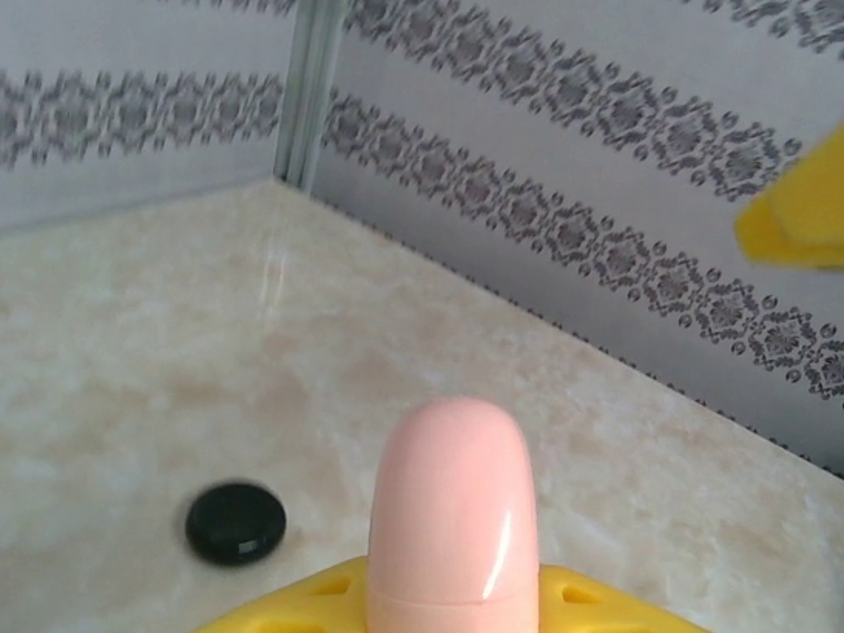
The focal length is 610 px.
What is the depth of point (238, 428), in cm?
37.8
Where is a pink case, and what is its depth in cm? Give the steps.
Position in the image: (451, 527)
Endpoints: (367, 568), (539, 568)
Span in the image = 539 − 367 = 172 px
Physical span ≈ 1.9 cm
Distance from the camera = focal length × physical span / span in the image = 610 × 1.9 / 172 = 6.7 cm
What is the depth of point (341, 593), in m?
0.076
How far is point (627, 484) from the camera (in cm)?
45.7
